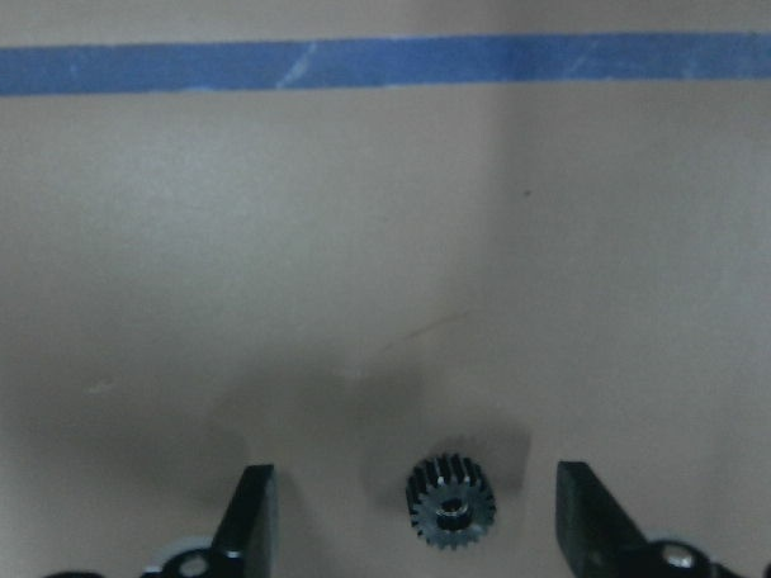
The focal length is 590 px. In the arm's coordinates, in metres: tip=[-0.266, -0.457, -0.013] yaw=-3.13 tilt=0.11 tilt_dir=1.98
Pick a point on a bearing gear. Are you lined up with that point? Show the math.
Bearing gear: pixel (450, 501)
Where the gripper would land: (414, 486)
Gap right in the picture ≈ 0.008 m
Gap up in the picture ≈ 0.002 m
Picture right, in the arm's axes = (cos(yaw), sin(yaw)) = (cos(-3.13), sin(-3.13)) = (-1.000, -0.012)
Picture up, in the arm's axes = (-sin(yaw), cos(yaw)) = (0.012, -1.000)
Move = gap right × picture right + gap up × picture up = 0.008 × (-1.000, -0.012) + 0.002 × (0.012, -1.000) = (-0.008, -0.002) m
Goal = tip + move = (-0.266, -0.457) + (-0.008, -0.002) = (-0.274, -0.459) m
Length of the move = √((-0.008)² + (-0.002)²) = 0.008 m
Lined up (within 0.02 m)? 0.008 < 0.02, so yes
